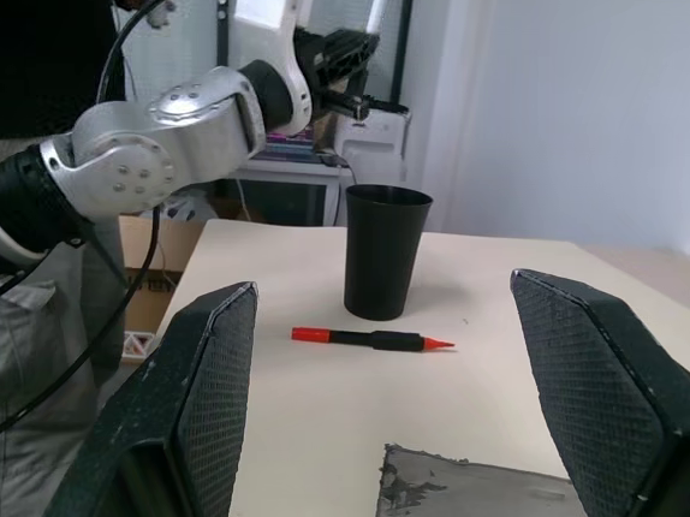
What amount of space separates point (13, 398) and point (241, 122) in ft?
2.011

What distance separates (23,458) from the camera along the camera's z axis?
0.701 meters

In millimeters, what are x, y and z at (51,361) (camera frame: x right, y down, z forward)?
(-436, 152, 688)

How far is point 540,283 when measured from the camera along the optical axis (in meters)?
0.092

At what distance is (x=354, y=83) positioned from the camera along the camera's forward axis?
0.344 m

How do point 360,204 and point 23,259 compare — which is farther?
point 360,204

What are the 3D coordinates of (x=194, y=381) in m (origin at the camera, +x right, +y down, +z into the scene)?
(-0.021, 0.017, 0.064)

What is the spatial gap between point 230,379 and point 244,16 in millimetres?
285

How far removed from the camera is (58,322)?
69.0 centimetres

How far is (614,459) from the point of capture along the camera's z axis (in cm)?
6.6

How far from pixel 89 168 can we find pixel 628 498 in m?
0.286

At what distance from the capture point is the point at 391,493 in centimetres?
21.3

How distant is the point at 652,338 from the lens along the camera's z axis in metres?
0.069

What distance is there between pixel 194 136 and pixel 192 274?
28.1cm

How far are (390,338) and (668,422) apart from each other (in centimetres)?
36.5

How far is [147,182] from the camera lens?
0.918 ft

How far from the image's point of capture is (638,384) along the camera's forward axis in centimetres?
6.3

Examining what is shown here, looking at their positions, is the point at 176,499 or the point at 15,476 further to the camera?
the point at 15,476

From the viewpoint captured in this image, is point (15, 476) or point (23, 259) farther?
point (15, 476)

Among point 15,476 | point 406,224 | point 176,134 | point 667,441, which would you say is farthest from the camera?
point 15,476

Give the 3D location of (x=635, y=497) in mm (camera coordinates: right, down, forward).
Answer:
(39, 32, 62)

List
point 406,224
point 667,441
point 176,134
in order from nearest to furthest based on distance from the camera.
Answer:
point 667,441, point 176,134, point 406,224

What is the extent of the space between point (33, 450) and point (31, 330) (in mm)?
213
